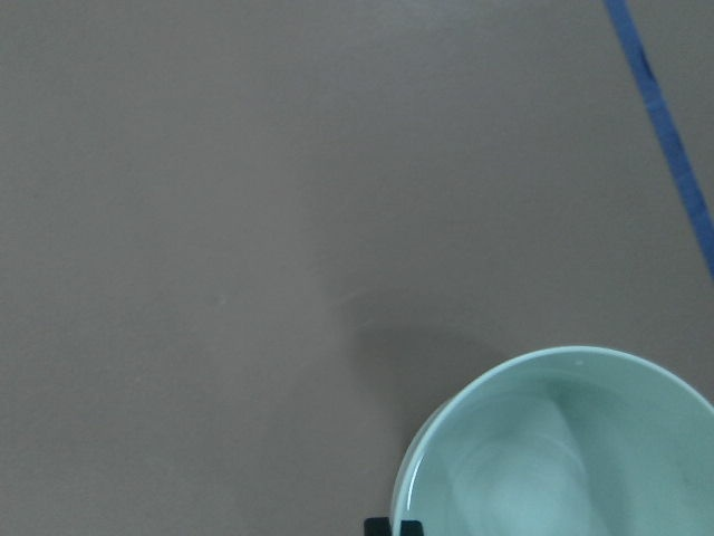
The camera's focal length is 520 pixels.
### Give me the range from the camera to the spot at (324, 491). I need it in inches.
7.5 in

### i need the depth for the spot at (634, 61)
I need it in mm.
226 mm

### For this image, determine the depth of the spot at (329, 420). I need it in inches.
7.6 in

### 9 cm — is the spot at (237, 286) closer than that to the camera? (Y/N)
N

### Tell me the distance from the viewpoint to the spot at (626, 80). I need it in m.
0.225 m

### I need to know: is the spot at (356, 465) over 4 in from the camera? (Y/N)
Y

